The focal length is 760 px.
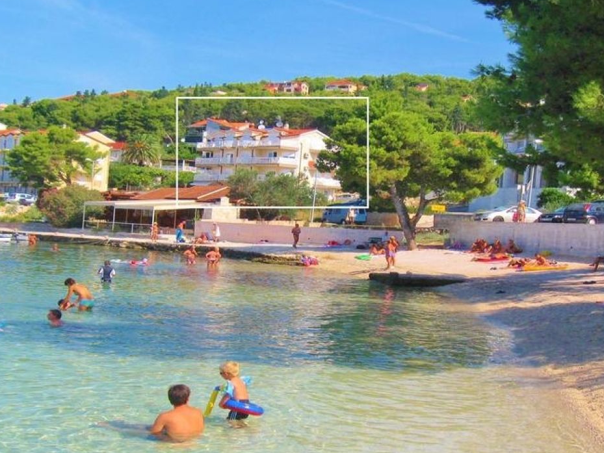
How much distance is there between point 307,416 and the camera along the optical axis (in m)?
10.8

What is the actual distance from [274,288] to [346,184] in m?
15.2

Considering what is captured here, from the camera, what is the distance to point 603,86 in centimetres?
1486

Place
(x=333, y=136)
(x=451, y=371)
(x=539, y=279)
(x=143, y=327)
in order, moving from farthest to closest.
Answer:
1. (x=333, y=136)
2. (x=539, y=279)
3. (x=143, y=327)
4. (x=451, y=371)

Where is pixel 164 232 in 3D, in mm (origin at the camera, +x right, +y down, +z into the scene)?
(-10865, 466, 60573)

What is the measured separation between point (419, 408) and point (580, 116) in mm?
7133

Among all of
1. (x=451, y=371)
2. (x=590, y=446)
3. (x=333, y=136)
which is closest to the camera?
(x=590, y=446)

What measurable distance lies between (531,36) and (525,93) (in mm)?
1616

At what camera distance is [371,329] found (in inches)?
757

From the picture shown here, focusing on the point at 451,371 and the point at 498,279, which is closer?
the point at 451,371

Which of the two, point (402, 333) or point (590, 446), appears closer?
point (590, 446)

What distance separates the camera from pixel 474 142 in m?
41.9

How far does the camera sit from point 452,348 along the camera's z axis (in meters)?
16.6

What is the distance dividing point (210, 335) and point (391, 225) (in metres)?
37.7

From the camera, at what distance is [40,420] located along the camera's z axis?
10.2 meters

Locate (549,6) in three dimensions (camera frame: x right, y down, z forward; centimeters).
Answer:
(534, -475, 1636)

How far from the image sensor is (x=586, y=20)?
592 inches

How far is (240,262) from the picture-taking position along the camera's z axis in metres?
43.2

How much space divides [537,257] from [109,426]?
2448 centimetres

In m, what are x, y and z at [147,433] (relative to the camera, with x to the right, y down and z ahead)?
(-1.97, 2.63, 9.75)

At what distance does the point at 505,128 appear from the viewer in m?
17.9

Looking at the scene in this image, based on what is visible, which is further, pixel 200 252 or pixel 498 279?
pixel 200 252

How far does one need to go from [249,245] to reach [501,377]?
36981 millimetres
